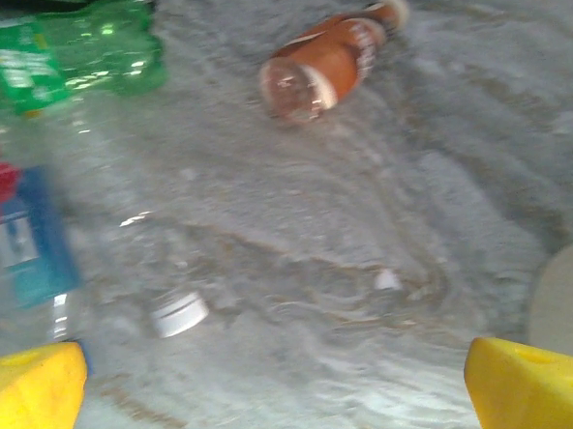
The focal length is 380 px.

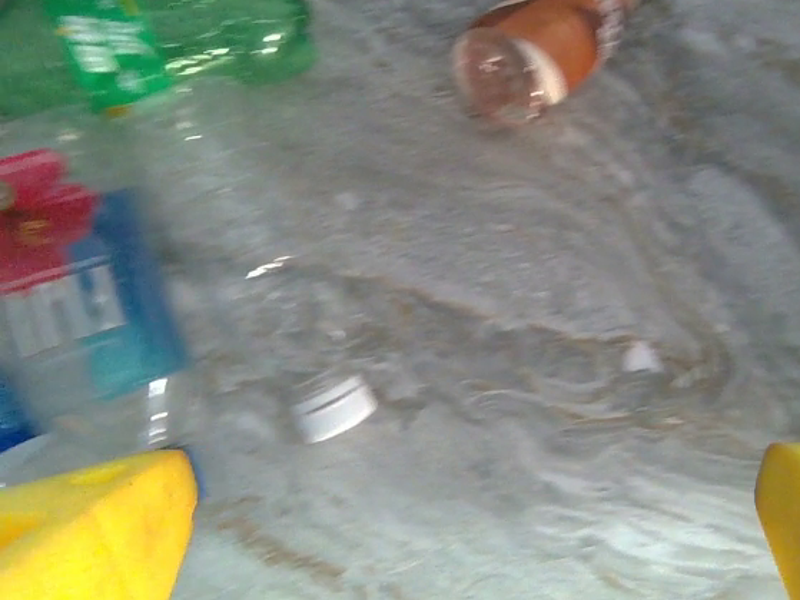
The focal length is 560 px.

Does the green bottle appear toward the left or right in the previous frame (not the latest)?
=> left
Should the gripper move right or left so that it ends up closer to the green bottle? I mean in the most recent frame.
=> left
